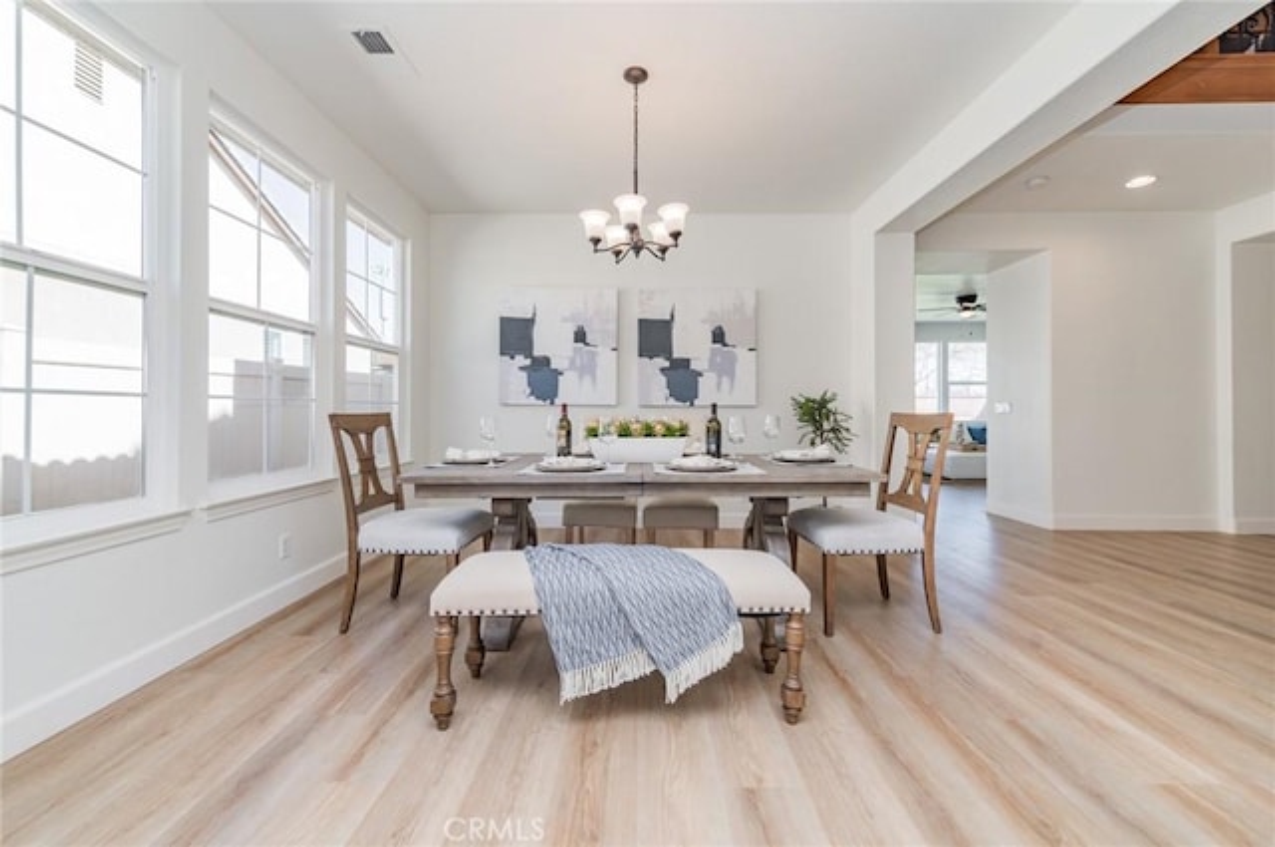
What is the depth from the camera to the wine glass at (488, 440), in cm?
269.5
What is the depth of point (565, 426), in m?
2.783
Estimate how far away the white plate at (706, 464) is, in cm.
234.3
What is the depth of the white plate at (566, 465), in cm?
238.1
